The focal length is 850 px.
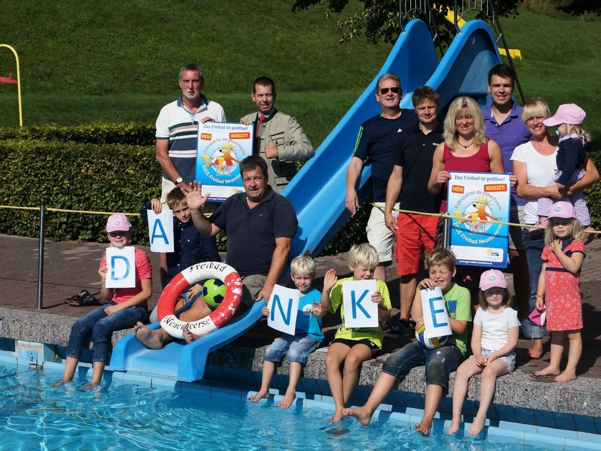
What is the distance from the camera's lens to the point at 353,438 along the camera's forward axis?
5.71 metres

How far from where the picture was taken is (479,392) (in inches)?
215

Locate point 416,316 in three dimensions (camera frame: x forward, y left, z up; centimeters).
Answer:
(636, -87, -69)

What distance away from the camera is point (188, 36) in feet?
129

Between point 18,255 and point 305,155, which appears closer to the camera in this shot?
point 305,155

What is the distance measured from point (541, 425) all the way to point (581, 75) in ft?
118

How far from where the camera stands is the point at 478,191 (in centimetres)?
623

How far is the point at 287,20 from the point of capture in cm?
4293

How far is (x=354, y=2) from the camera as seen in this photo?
45.4 m

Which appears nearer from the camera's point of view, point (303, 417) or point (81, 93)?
point (303, 417)

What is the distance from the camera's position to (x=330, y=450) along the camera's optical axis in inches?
219

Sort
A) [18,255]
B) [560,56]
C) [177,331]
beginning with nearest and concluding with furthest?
[177,331]
[18,255]
[560,56]

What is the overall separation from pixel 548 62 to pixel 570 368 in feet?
127

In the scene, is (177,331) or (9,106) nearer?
(177,331)

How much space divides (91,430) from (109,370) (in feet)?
3.93

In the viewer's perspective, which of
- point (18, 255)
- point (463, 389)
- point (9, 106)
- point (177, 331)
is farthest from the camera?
point (9, 106)

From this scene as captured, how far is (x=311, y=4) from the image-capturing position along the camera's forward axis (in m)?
20.6

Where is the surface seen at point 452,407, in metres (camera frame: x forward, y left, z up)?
(5.66, -1.02, -1.22)

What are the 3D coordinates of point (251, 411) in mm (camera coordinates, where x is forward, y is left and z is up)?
(6312, 361, -1378)

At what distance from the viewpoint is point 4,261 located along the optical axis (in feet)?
34.6

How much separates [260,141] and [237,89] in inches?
1050

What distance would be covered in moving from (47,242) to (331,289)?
22.1 ft

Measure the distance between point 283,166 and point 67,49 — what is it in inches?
1188
